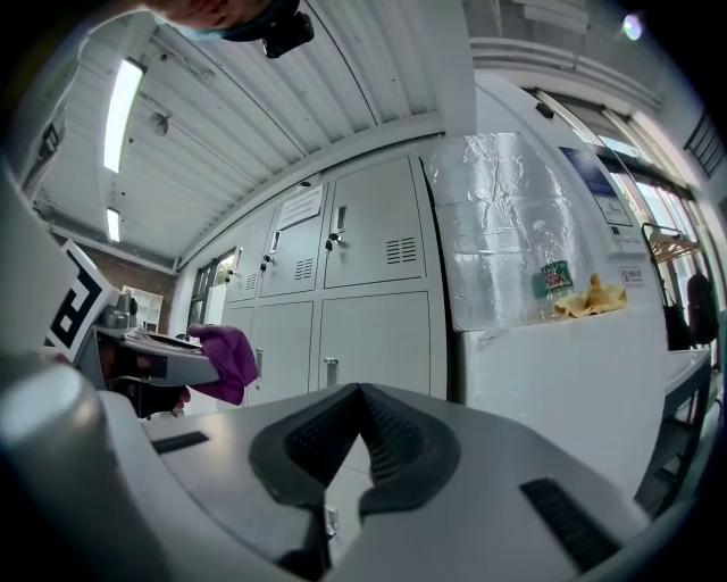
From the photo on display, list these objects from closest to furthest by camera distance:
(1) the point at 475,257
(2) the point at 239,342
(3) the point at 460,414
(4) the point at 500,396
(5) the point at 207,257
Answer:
(3) the point at 460,414 → (2) the point at 239,342 → (4) the point at 500,396 → (1) the point at 475,257 → (5) the point at 207,257

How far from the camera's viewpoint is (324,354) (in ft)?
1.29

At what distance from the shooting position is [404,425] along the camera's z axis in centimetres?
6.7

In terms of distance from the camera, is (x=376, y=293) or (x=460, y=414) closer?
(x=460, y=414)

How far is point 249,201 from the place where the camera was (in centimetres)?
150.5

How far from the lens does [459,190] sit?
41.1 centimetres

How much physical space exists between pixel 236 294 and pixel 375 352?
623 millimetres

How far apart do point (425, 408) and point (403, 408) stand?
0.01m

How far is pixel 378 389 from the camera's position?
0.326 ft

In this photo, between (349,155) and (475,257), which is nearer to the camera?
(475,257)

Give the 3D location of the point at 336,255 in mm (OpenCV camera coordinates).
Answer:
(-73, -106, 451)

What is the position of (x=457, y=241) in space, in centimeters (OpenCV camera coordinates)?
(23.2, -13.2, 38.7)

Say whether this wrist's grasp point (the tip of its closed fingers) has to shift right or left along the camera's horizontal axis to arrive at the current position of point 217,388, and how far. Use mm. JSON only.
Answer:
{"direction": "left", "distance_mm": 136}

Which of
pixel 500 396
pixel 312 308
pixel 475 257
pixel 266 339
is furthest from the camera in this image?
pixel 266 339

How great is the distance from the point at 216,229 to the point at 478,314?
9.194 ft

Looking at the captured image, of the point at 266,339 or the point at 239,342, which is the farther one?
the point at 266,339

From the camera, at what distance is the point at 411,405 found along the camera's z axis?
80 millimetres

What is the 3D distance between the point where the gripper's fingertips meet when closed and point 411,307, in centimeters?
25.9

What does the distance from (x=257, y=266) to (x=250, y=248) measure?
140 millimetres

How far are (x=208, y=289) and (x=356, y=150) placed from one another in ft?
9.67

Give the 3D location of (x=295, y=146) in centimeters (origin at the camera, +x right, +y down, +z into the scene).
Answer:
(-59.3, -129.5, 116.2)

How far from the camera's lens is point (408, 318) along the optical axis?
33.9 centimetres

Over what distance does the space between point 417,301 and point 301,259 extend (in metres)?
0.36

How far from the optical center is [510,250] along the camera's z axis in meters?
0.33

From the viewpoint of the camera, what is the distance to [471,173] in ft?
1.33

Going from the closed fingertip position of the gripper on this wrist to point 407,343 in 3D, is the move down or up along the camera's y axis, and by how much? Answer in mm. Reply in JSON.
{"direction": "down", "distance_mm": 45}

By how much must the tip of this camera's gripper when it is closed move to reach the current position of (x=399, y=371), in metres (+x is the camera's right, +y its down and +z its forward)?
(0.077, 0.099, 0.214)
